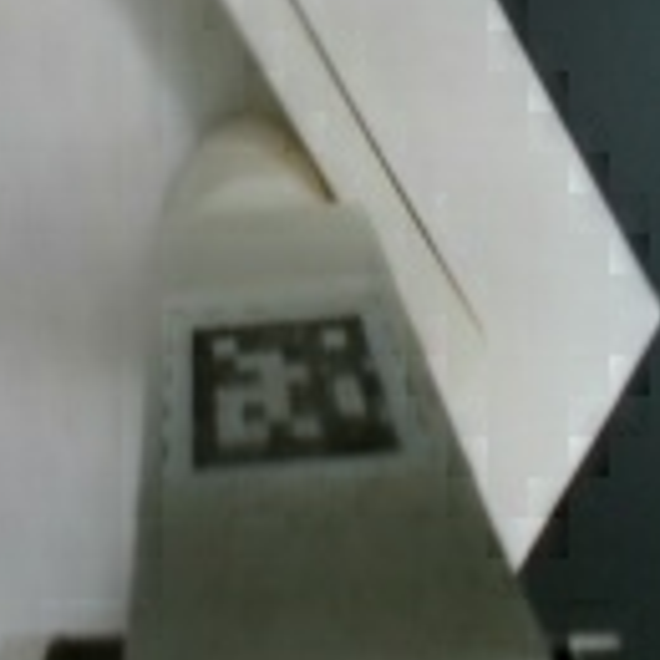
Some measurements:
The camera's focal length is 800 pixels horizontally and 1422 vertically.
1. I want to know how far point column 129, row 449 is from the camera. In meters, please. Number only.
0.148
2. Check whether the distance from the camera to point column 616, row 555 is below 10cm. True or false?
False
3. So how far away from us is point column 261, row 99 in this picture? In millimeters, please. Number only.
140
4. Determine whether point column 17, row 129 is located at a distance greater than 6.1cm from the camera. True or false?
True
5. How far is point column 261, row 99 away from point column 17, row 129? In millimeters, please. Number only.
43
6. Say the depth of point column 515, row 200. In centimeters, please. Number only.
12.3
